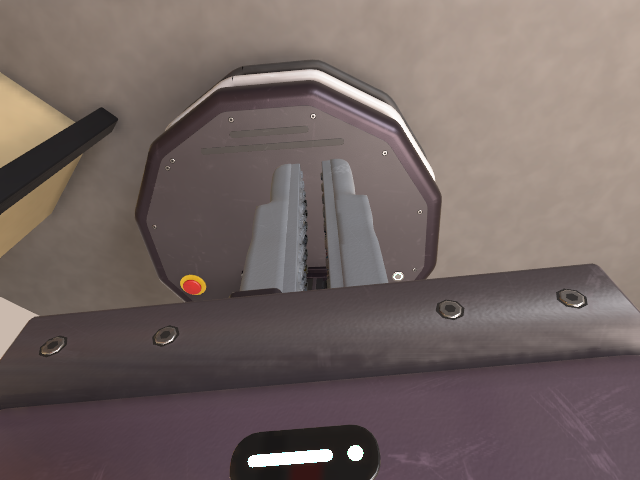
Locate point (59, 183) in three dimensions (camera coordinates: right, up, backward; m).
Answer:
(-0.564, 0.122, -0.888)

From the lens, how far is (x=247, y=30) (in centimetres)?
75.0

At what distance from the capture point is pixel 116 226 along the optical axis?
1.008 metres

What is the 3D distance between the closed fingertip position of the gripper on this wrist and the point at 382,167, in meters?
0.465

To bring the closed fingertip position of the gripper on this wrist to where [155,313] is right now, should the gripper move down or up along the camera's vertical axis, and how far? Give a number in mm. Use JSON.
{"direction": "down", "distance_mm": 36}

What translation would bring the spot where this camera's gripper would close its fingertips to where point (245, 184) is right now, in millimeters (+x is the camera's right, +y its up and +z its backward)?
(-113, 64, -473)

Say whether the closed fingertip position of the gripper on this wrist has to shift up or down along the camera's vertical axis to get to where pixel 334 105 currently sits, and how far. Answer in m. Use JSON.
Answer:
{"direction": "up", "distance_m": 0.163}

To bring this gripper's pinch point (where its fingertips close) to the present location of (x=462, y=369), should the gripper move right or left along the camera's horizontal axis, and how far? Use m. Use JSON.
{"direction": "right", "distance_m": 0.024}

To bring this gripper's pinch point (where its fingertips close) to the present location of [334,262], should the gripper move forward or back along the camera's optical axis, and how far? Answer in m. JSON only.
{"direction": "back", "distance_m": 0.057}

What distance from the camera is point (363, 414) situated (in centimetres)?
5.6

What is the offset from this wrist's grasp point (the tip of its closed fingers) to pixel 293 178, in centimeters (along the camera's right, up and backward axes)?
(-0.7, 0.0, 1.6)

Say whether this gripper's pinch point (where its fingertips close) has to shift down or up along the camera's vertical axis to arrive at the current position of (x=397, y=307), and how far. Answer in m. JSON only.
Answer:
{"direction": "down", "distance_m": 0.034}

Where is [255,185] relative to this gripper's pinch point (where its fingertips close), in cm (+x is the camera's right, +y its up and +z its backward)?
(-9.7, 6.2, -47.4)

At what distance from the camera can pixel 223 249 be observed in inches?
27.87

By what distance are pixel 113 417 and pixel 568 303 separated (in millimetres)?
74

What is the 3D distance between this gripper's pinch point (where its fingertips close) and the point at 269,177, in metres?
0.476

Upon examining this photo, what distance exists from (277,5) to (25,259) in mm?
914

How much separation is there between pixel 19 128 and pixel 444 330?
919 millimetres

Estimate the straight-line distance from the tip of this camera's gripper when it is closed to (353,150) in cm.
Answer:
45.1

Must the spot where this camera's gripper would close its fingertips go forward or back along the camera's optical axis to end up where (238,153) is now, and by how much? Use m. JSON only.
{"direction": "forward", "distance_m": 0.445}
